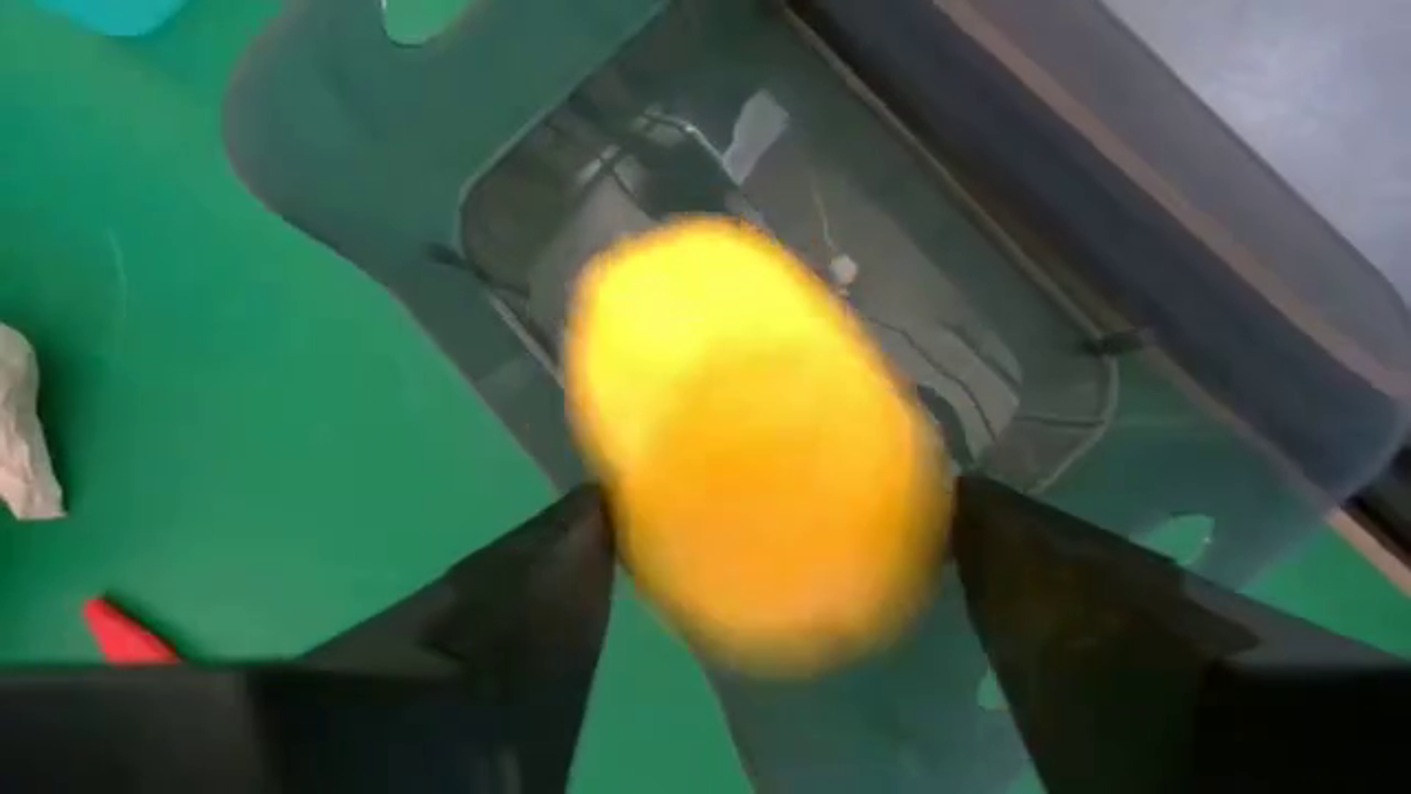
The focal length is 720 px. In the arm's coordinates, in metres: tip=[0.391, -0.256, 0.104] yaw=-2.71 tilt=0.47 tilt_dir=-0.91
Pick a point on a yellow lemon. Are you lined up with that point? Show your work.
Yellow lemon: at (757, 437)
Where the gripper would land: (770, 515)
Error right in the image ≈ -0.001 m
Error up in the image ≈ 0.012 m
Image right, in the arm's axes = (cos(yaw), sin(yaw)) = (cos(-2.71), sin(-2.71)) = (-0.908, -0.418)
Image up, in the arm's axes = (-sin(yaw), cos(yaw)) = (0.418, -0.908)
Move = error right × image right + error up × image up = -0.001 × (-0.908, -0.418) + 0.012 × (0.418, -0.908) = (0.006, -0.010) m
Goal = tip + move = (0.391, -0.256) + (0.006, -0.010) = (0.397, -0.266) m
Distance to move = √(0.006² + (-0.010)²) = 0.012 m
Lined up (within 0.02 m)? 0.012 < 0.02, so yes
